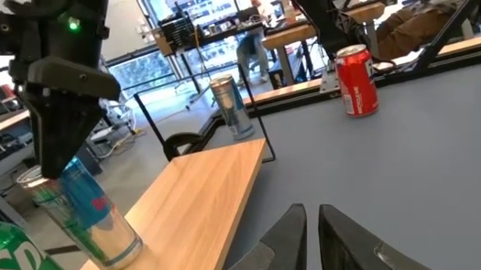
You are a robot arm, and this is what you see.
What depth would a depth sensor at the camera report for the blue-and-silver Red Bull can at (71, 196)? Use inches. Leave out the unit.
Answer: 11.4
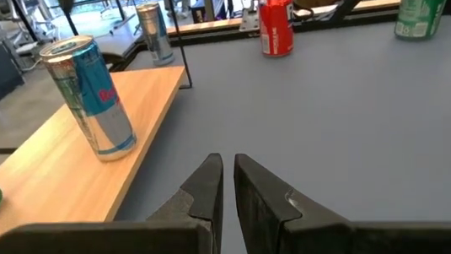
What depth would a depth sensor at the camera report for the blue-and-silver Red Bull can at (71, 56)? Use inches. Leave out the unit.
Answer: 10.0
